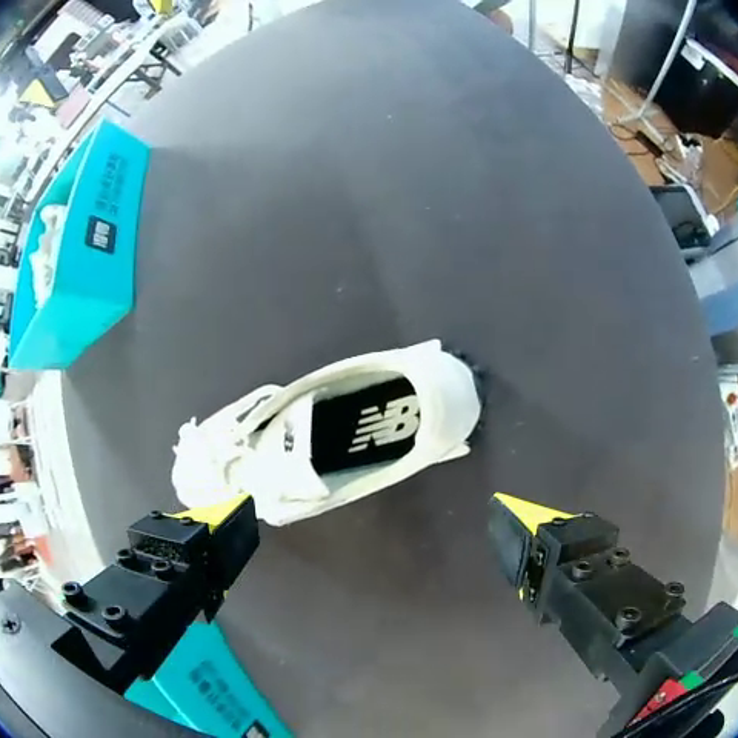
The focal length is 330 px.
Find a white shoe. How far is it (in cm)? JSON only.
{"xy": [326, 429], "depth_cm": 23.8}
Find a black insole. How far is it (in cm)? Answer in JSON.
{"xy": [368, 426], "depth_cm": 23.0}
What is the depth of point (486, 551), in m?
0.240
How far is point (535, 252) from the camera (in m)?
0.241
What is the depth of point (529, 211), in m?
0.242
